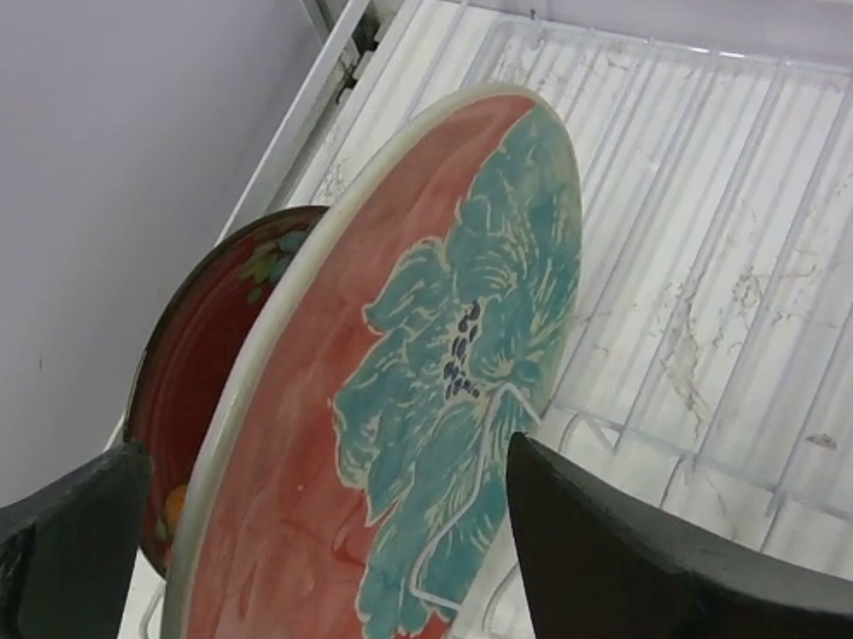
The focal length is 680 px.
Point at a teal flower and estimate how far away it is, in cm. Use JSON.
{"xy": [470, 311], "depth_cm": 22.9}
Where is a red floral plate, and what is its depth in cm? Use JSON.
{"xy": [344, 517], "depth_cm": 20.0}
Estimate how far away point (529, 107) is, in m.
0.177
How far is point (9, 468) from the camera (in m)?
0.372
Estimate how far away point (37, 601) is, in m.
0.095
